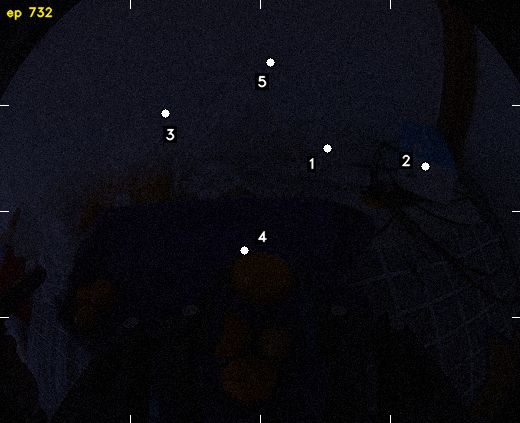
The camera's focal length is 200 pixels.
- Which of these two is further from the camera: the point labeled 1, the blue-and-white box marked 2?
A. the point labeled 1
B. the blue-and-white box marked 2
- A
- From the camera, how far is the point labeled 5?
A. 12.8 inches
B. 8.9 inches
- B
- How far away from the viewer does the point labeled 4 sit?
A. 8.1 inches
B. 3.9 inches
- A
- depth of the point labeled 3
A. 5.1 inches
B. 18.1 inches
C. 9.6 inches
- C
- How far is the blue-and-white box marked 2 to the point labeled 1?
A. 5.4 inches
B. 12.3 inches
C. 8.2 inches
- A
